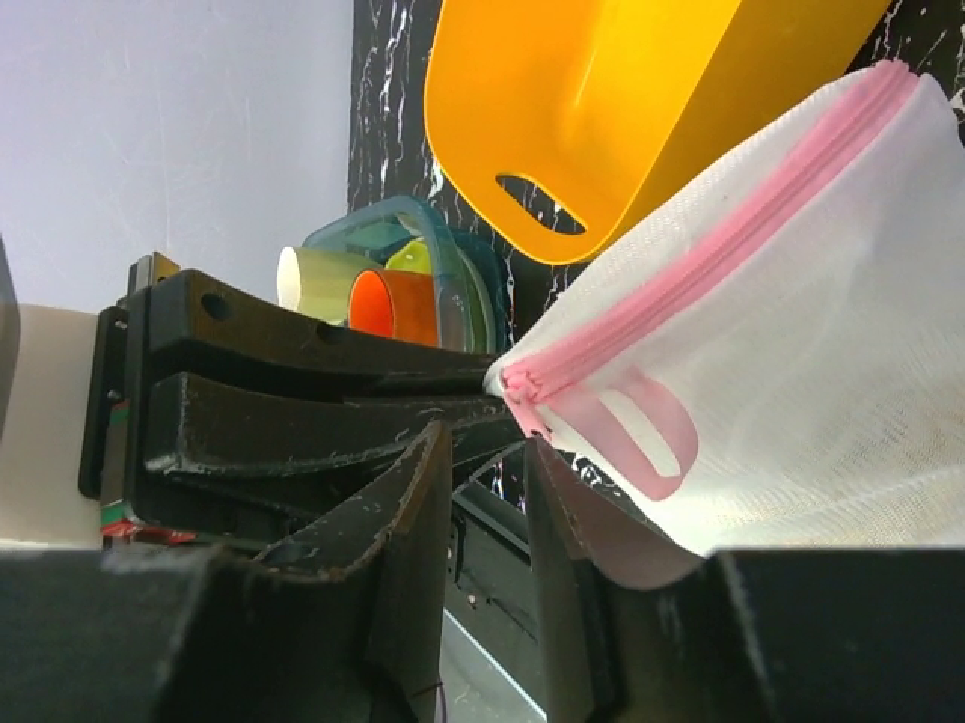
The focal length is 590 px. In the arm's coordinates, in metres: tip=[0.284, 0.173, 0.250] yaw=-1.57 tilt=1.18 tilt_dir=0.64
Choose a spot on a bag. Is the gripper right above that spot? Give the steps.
Bag: pixel (751, 360)
Spot straight below the gripper: (883, 394)
Gap right in the image ≈ 0.039 m, after correcting for the viewing angle (in raw pixels, the point is left of the landing spot)
Gap up in the image ≈ 0.020 m
Image right, in the arm's axes = (cos(yaw), sin(yaw)) = (cos(-1.57), sin(-1.57)) = (0.001, -1.000)
Image up, in the arm's axes = (-sin(yaw), cos(yaw)) = (1.000, 0.001)
Move = gap right × image right + gap up × image up = 0.039 × (0.001, -1.000) + 0.020 × (1.000, 0.001) = (0.020, -0.039) m
New position = tip + move = (0.284, 0.173) + (0.020, -0.039) = (0.304, 0.134) m
Length of the move = √(0.020² + (-0.039)²) = 0.044 m
Lined up (within 0.02 m)? 0.044 ≥ 0.02, so no
